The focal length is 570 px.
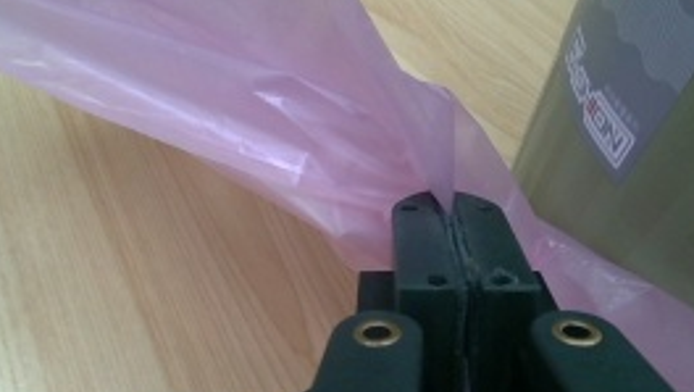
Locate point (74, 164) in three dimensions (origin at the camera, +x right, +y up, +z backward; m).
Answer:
(-0.094, 0.011, -0.205)

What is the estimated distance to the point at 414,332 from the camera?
68 millimetres

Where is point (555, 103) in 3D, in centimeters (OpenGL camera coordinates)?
(6.7, 2.9, -17.7)

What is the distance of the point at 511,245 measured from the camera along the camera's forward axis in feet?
0.288

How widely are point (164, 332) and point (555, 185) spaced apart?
127mm

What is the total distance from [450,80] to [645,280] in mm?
153

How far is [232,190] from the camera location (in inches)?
8.22

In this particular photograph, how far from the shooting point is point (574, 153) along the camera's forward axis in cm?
16.5

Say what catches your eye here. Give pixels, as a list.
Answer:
- pink film [272, 103]

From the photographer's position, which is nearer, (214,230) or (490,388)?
(490,388)

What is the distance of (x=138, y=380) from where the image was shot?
0.526ft

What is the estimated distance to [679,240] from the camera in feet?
0.450

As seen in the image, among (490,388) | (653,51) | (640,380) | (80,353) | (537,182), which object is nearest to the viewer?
(640,380)

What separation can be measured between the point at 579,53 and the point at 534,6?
0.683ft

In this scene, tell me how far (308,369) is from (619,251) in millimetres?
96

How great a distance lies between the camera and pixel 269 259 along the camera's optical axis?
7.55 inches

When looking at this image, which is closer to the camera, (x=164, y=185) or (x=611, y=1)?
(x=611, y=1)

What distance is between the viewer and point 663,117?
0.423 ft
